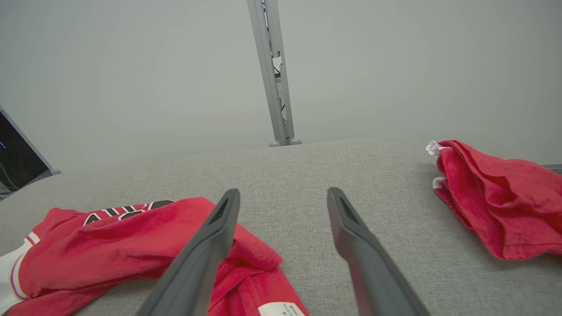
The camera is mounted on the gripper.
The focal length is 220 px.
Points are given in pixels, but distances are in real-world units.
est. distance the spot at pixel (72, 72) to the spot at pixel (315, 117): 77.5 centimeters.
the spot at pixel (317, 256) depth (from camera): 21.2 centimeters.
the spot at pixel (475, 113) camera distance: 61.7 centimeters.
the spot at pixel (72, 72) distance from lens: 65.1 centimeters.
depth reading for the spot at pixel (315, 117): 68.2 centimeters.
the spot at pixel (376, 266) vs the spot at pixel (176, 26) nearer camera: The spot at pixel (376, 266).
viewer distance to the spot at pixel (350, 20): 52.8 centimeters.
